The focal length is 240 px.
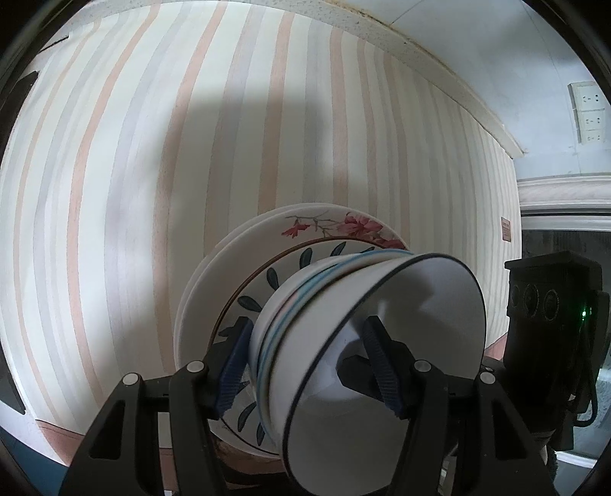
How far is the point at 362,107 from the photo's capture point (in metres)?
0.204

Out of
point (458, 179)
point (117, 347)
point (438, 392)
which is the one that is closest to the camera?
point (438, 392)

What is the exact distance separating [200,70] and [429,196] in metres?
0.277

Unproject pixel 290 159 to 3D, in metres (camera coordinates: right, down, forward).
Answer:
(-0.013, -0.079, 0.176)

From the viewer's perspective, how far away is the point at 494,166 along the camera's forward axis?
34.9 cm

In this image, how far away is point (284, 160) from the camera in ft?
0.569

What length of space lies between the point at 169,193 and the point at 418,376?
0.177 metres

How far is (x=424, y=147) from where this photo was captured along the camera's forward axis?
244mm

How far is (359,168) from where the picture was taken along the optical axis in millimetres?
202

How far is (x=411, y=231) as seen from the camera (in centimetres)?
23.1

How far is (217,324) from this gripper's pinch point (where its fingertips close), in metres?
0.054

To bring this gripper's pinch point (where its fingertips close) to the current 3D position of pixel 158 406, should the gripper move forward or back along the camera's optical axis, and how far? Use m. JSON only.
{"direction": "back", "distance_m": 0.071}

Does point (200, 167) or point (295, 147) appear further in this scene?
point (295, 147)

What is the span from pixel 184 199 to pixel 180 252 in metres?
0.037

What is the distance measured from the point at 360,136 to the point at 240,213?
5.49 inches

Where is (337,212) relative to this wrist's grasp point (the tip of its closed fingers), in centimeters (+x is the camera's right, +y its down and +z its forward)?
(2.1, -6.6, 2.7)

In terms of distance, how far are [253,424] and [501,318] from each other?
539 mm

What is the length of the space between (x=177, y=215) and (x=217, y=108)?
0.091m

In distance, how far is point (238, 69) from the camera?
151mm

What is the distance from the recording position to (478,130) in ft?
1.065

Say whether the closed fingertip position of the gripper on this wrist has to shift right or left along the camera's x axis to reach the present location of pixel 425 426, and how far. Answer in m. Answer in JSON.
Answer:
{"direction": "right", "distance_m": 0.033}

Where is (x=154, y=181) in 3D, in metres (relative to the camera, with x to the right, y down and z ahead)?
(-0.109, -0.055, 0.134)

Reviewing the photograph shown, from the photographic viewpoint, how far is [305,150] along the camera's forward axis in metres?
0.180

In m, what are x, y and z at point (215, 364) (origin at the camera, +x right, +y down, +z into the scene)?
(-0.036, 0.042, 0.079)

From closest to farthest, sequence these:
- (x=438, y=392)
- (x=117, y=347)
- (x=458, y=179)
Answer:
(x=438, y=392) → (x=117, y=347) → (x=458, y=179)

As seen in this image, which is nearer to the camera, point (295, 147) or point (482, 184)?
point (295, 147)
